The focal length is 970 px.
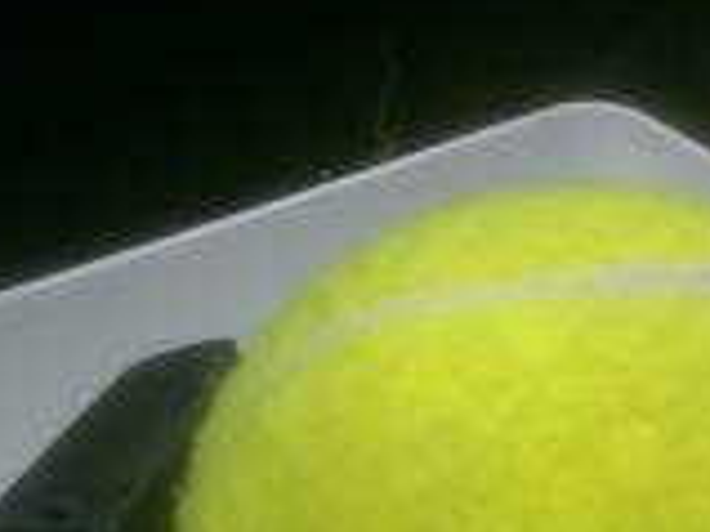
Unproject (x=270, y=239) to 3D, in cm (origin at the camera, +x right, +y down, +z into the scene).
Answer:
(-2.2, -0.7, 27.0)

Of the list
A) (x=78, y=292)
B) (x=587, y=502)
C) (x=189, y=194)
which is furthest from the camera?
(x=189, y=194)

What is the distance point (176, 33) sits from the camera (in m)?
1.066

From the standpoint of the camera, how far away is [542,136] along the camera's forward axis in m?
0.297

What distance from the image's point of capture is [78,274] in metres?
0.250

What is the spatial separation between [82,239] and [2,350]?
913 millimetres

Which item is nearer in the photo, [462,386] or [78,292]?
[462,386]

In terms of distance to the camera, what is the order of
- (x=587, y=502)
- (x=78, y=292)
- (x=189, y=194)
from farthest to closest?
(x=189, y=194), (x=78, y=292), (x=587, y=502)

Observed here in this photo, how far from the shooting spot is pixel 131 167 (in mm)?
1122

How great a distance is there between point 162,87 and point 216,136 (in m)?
0.089

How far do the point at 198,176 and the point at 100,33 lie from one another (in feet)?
0.666

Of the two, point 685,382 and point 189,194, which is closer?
point 685,382

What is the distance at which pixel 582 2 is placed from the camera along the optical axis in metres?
1.308

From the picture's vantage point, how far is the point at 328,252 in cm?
27.9

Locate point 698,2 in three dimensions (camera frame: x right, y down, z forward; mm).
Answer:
(480, -367, 1332)

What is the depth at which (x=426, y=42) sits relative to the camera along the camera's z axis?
1.248m

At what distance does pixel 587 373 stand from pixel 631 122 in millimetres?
259

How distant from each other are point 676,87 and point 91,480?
1475mm

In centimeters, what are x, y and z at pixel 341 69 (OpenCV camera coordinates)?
(-1.2, -23.6, 120.2)

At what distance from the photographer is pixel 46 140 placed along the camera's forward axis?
106.0 centimetres

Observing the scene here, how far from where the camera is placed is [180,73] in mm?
1092

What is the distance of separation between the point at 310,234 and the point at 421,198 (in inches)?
1.40

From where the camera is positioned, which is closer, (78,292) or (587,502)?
(587,502)
